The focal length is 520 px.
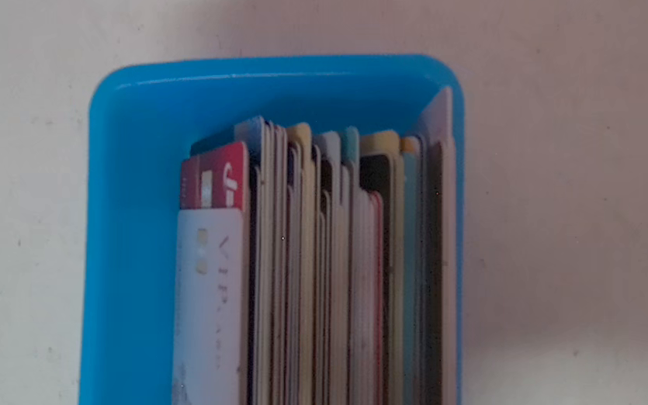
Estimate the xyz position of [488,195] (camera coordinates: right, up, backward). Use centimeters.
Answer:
(4.8, 0.2, -15.5)

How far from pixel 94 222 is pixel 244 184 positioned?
4.2cm

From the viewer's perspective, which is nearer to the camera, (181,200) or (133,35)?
(181,200)

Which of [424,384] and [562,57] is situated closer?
[424,384]

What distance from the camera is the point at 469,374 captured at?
0.15m

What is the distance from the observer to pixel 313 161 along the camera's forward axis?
0.12 meters

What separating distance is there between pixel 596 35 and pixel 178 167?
12.6 cm

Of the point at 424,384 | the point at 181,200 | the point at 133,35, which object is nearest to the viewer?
the point at 424,384

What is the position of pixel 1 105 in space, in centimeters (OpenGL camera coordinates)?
(-11.7, 3.3, -18.9)

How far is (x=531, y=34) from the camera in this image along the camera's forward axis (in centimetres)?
15.4

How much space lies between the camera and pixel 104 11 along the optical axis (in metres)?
0.18

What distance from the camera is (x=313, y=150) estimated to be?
0.12m

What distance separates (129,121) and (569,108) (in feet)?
0.40

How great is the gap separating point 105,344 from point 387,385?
0.230 ft

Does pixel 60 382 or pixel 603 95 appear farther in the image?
pixel 60 382

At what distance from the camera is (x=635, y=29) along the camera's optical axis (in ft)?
0.49

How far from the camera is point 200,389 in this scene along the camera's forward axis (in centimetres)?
12.3

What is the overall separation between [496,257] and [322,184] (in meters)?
0.06

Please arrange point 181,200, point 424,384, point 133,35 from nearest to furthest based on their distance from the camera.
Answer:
1. point 424,384
2. point 181,200
3. point 133,35

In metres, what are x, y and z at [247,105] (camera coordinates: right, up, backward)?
(-0.020, 0.024, -0.136)

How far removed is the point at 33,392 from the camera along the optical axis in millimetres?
182

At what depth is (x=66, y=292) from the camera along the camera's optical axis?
7.12 inches

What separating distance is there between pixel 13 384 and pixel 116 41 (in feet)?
0.39
